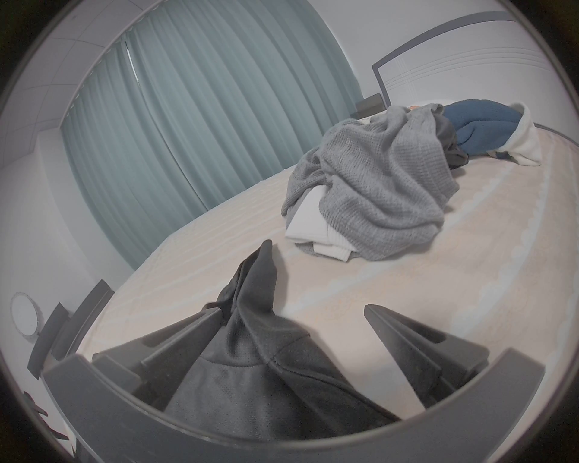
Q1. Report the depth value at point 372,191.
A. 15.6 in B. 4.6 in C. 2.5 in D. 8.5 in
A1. B

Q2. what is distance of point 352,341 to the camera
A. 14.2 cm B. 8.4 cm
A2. B

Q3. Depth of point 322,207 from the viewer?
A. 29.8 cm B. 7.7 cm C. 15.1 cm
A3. C

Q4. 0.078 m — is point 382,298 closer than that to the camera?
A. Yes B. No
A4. B

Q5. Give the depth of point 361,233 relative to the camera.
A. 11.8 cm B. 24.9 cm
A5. A

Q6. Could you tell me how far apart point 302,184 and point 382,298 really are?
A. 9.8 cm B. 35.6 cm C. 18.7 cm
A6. C

